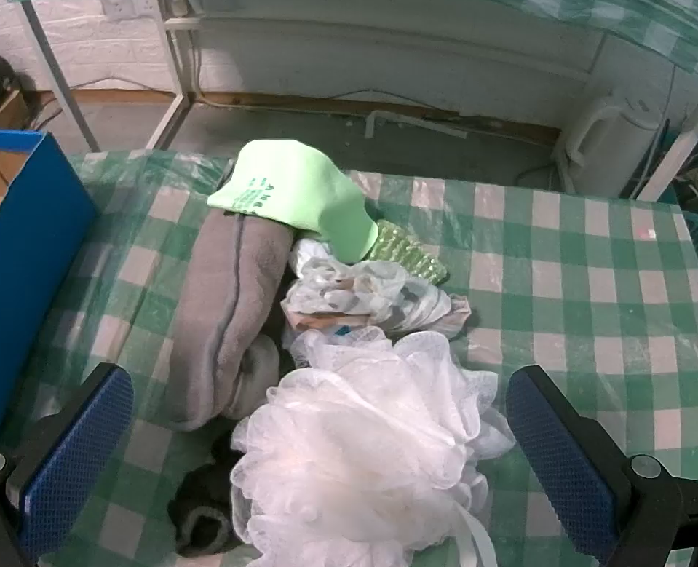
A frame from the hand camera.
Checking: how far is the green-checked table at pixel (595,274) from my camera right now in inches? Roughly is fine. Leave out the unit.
15

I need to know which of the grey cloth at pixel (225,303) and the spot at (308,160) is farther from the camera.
spot at (308,160)

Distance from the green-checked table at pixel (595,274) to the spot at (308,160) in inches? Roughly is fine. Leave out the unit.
11

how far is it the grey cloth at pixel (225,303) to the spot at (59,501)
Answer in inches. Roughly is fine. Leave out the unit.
8

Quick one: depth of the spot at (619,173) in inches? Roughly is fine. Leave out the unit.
31

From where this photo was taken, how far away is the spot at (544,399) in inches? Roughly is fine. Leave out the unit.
4

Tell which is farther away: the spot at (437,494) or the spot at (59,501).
spot at (437,494)

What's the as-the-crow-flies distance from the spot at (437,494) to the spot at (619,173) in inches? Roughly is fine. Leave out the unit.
33

